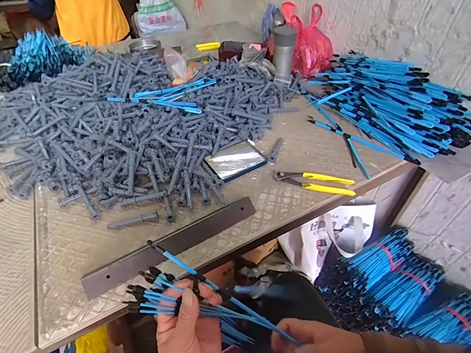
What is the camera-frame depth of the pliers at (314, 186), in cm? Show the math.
Edges: (274, 177), (354, 191)
True span across the view ~ 17.8 cm
Span in pixels = sqrt((354 - 274)**2 + (191 - 177)**2) = 81 px
Focal length ~ 270 px
Distance = focal length * true span / span in pixels = 270 * 17.8 / 81 = 59.3 cm
